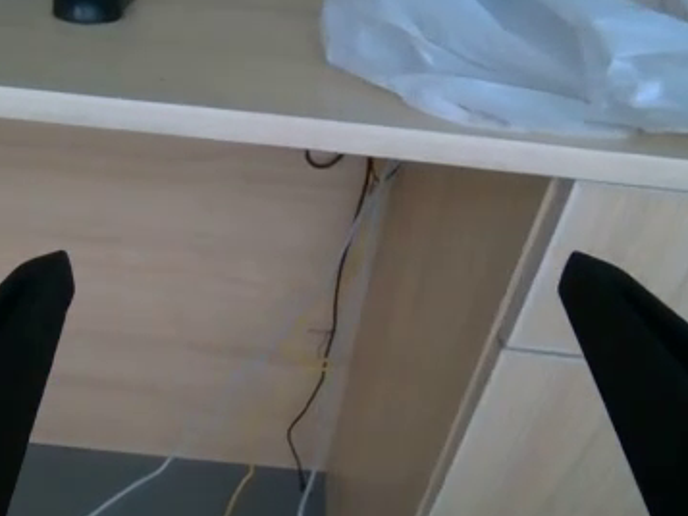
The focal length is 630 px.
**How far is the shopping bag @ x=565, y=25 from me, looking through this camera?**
31.9 cm

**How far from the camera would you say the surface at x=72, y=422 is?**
116.1 cm

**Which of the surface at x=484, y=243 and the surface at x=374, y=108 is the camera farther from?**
the surface at x=484, y=243

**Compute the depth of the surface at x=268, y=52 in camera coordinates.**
43.7 cm

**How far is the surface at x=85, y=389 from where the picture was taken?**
110.8 cm

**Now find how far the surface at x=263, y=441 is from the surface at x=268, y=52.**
90.1 cm

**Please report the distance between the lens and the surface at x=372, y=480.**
77.7 cm

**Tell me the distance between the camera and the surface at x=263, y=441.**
118.3 cm

